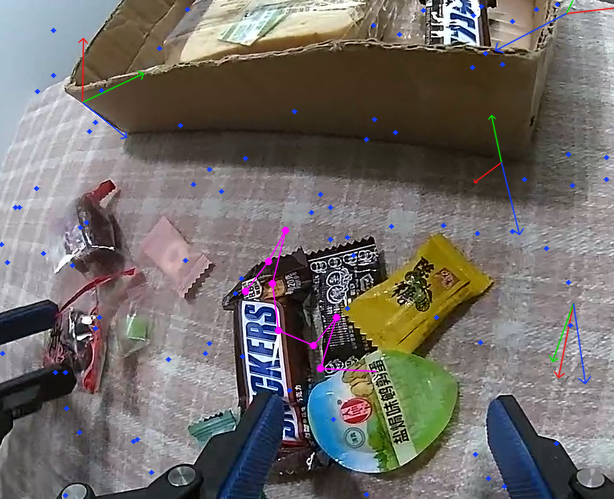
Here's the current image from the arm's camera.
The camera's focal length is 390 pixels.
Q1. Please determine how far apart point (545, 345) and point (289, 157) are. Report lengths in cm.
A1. Approx. 13.8 cm

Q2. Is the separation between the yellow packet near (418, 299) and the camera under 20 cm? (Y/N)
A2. Y

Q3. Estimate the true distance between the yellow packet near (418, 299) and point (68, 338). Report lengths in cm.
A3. Approx. 18.0 cm

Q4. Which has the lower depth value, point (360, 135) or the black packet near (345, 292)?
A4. The black packet near (345, 292)

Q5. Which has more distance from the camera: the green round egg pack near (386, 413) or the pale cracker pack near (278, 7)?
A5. The pale cracker pack

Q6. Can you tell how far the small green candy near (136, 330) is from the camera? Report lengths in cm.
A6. Approx. 19.1 cm

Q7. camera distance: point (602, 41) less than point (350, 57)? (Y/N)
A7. N

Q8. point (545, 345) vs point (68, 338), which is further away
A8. Point (68, 338)

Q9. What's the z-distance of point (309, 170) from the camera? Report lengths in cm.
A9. Approx. 17.7 cm

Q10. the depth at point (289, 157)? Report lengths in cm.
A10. Approx. 18.4 cm

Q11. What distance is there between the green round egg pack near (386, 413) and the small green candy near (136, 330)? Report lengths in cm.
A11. Approx. 14.0 cm

